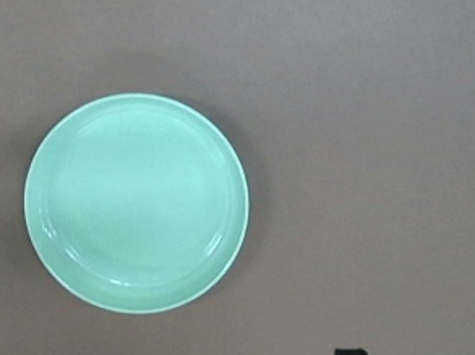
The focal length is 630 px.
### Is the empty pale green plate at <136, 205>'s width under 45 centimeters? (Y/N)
Y

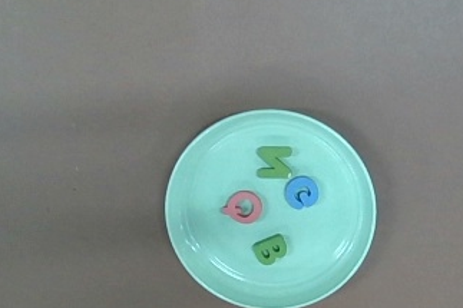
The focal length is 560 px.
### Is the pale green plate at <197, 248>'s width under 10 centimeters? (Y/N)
N

